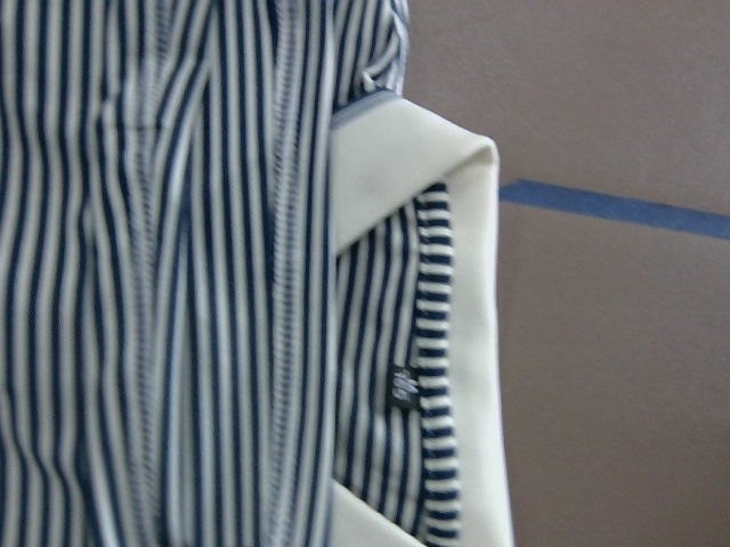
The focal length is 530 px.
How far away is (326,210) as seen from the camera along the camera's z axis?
177mm

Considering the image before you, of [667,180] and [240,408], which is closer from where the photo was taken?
[240,408]

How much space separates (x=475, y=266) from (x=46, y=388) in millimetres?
145

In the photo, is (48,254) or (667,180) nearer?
(48,254)

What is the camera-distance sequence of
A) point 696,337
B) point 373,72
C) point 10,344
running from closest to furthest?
point 10,344 < point 373,72 < point 696,337

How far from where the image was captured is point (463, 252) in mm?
190

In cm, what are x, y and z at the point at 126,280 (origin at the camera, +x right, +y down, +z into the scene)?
(-7.5, 0.3, 16.4)

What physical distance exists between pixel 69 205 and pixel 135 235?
0.077ft

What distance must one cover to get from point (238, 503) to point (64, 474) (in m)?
0.05

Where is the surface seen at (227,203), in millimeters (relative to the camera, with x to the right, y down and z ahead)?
(-46, -23, 174)

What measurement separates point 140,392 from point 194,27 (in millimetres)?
122

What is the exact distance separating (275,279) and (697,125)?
190 mm

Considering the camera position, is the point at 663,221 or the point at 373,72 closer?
the point at 373,72

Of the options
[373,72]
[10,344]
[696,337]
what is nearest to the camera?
[10,344]

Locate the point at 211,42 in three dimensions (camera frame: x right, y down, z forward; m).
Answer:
(-0.053, -0.078, 0.180)

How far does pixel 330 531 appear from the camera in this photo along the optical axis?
0.17 meters

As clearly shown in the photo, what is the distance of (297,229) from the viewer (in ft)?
0.58

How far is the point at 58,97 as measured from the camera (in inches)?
6.57

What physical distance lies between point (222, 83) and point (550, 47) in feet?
0.43

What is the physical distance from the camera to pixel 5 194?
164 mm

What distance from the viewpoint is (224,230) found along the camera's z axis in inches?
6.81

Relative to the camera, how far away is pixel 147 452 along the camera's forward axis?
6.37 inches

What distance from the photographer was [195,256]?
0.558 feet
